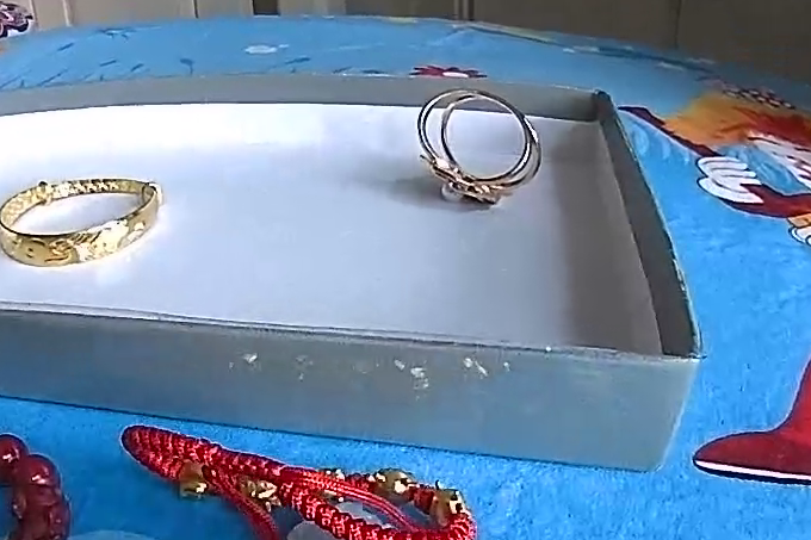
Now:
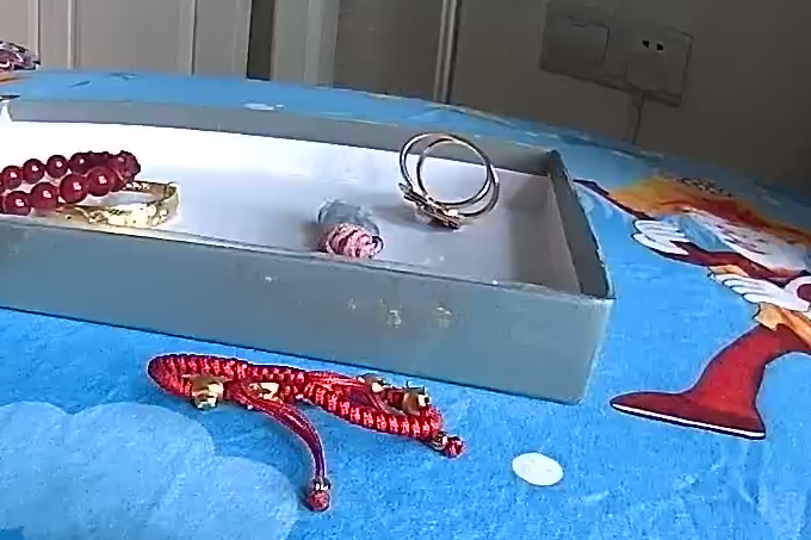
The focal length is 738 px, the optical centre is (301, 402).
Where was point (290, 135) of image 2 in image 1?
[292, 99]
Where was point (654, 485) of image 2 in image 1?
out of view
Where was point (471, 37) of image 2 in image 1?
out of view
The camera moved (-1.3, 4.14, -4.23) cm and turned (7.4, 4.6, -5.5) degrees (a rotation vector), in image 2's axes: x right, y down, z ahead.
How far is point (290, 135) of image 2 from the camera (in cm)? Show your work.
In image 1: (292, 99)
Lens distortion: too large to triangulate
Depth: about 34.1 cm
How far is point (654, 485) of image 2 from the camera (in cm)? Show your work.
In image 1: out of view, so can't triangulate
Depth: about 16.9 cm
